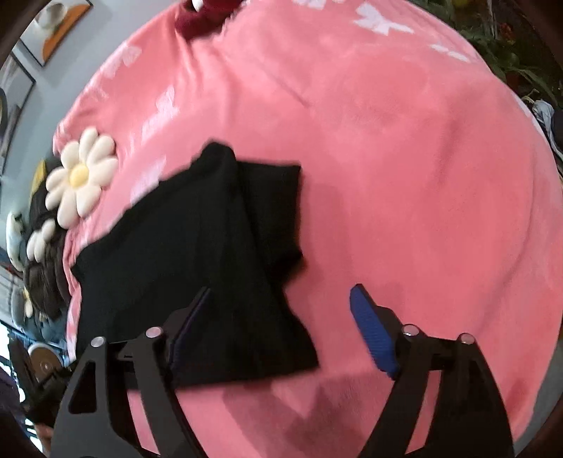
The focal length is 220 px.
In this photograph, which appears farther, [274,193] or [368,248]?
[274,193]

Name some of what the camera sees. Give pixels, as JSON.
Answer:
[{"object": "daisy pillow", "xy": [81, 176]}]

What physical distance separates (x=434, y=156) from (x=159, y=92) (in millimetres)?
974

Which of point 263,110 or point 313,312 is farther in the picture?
point 263,110

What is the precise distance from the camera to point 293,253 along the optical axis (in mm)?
168

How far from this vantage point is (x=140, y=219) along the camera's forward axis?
236mm

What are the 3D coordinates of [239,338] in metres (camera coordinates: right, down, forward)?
(-0.032, 0.075, 0.139)

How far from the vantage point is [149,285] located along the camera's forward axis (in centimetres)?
18.9

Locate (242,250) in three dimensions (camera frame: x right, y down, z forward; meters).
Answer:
(-0.032, 0.014, 0.164)

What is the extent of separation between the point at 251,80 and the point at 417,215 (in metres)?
0.433

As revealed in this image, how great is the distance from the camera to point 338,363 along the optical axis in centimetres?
12.3

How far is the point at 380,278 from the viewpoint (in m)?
0.138

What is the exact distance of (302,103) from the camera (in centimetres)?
27.2

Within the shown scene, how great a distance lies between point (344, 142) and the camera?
20.7cm

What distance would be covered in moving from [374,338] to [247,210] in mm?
137

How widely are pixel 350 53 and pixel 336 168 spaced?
197 millimetres

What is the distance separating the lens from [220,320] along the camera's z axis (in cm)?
14.5

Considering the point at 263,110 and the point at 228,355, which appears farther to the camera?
the point at 263,110
